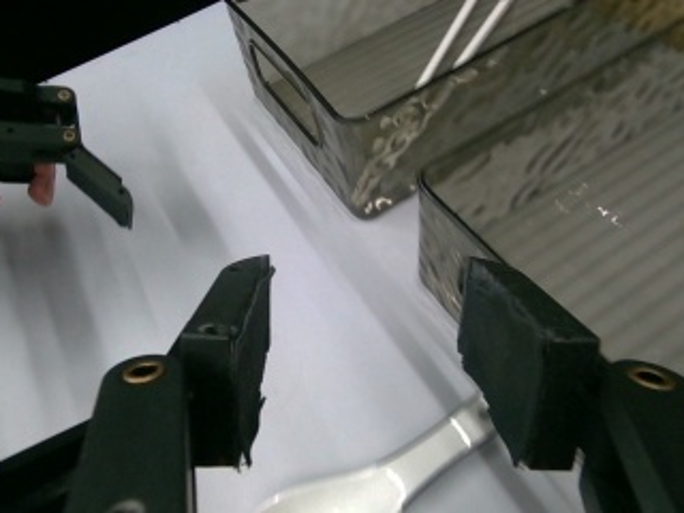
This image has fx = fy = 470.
Camera-wise, pixel column 535, row 219 or pixel column 362, row 409, which is closer?
Pixel column 362, row 409
Camera-wise, pixel column 349, row 285 or pixel column 511, row 370, which is closer?
Pixel column 511, row 370
Camera-wise, pixel column 659, row 332 or pixel column 678, row 402, which is closer?
Pixel column 678, row 402
Find the real distance, not the image one, between pixel column 659, row 332 and pixel column 464, row 90.
5.6in
Please verify whether the lens is less than 6in from pixel column 464, row 90.
No
